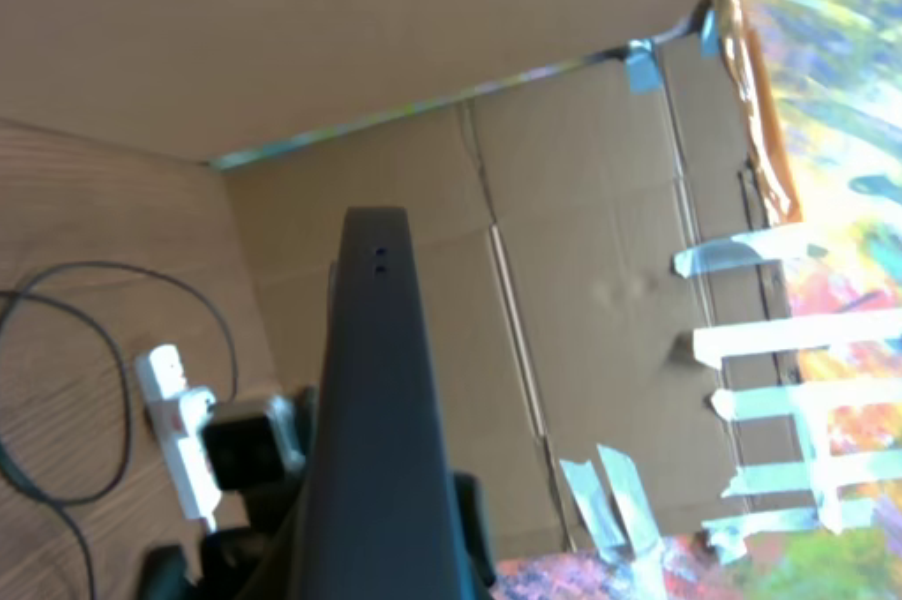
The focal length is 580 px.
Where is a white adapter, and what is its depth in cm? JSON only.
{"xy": [177, 405], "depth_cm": 64.2}
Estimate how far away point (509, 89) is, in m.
0.935
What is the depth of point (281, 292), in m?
1.035
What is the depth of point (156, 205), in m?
0.784
